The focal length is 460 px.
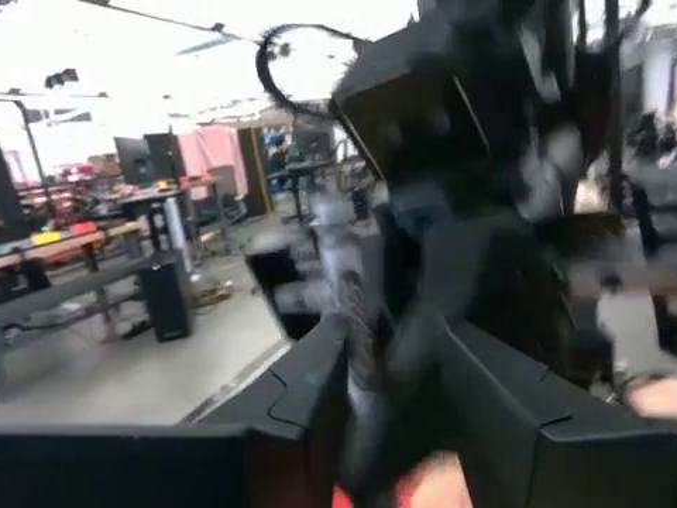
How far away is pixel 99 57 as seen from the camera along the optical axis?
190.91 inches

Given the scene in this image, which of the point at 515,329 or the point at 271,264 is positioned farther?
the point at 271,264

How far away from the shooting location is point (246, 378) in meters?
2.643

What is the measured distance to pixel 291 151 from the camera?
19.660 feet

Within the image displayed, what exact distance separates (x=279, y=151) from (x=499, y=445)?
608.4cm

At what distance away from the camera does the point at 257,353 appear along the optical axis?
9.604ft

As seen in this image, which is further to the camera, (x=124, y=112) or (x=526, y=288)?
(x=124, y=112)

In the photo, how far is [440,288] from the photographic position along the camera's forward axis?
125 millimetres

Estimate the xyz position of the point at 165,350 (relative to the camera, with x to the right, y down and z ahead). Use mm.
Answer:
(-1209, 678, 3243)

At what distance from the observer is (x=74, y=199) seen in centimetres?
389.7

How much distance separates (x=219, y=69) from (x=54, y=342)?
3452 millimetres

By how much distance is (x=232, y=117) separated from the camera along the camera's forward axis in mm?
5639

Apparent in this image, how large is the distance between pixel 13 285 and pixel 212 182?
2793 mm

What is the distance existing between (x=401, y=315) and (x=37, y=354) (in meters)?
4.200

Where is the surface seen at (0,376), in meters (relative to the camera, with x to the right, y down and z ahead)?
(-2.169, 0.785, 2.992)

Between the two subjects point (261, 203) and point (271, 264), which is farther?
point (261, 203)

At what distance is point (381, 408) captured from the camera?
0.105 metres
